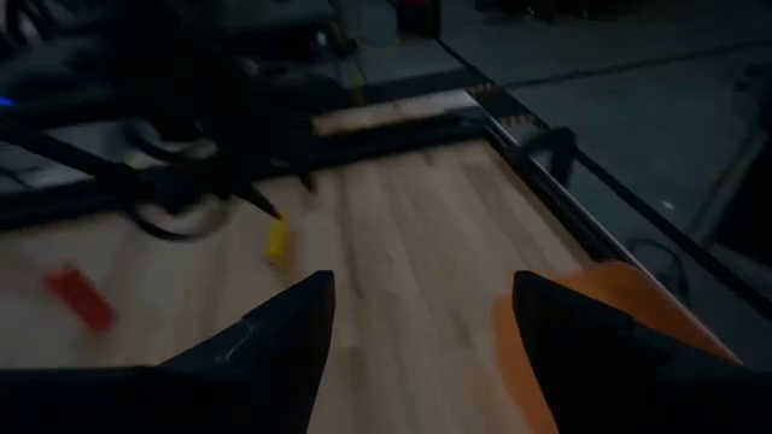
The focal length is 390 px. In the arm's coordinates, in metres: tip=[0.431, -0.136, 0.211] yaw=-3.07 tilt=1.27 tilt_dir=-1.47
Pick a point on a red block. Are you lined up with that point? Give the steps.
Red block: pixel (79, 295)
Going straight down, the gripper lands: below the picture
Offset right in the picture ≈ -0.317 m
Offset up in the picture ≈ 0.162 m
Picture right, in the arm's axes = (cos(yaw), sin(yaw)) = (cos(-3.07), sin(-3.07)) = (-0.997, -0.072)
Picture up, in the arm's axes = (-sin(yaw), cos(yaw)) = (0.072, -0.997)
Move = offset right × picture right + offset up × picture up = -0.317 × (-0.997, -0.072) + 0.162 × (0.072, -0.997) = (0.328, -0.139) m
Goal = tip + move = (0.431, -0.136) + (0.328, -0.139) = (0.759, -0.275) m
Length of the move = √(0.328² + (-0.139)²) = 0.356 m
Lined up (within 0.02 m)? 0.356 ≥ 0.02, so no
